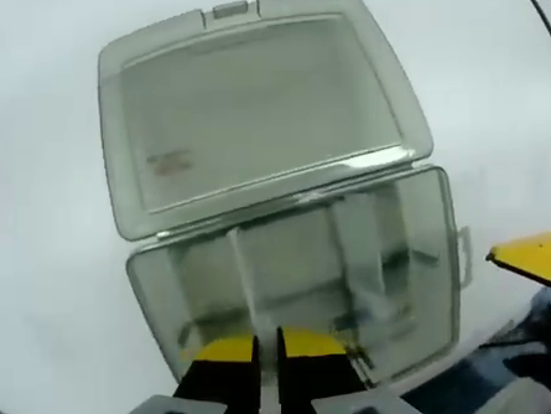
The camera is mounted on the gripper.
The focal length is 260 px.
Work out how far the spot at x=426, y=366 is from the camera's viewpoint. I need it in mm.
It's 121 millimeters away.
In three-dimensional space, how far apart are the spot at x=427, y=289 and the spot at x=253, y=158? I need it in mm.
That's roughly 137 millimeters.
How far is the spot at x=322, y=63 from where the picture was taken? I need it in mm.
Roughly 142 millimeters from the viewpoint.
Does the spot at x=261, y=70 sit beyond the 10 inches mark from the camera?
no
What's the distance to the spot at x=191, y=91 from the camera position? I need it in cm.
About 13.2 centimeters from the camera.
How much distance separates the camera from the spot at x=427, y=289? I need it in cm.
14.6 centimeters.
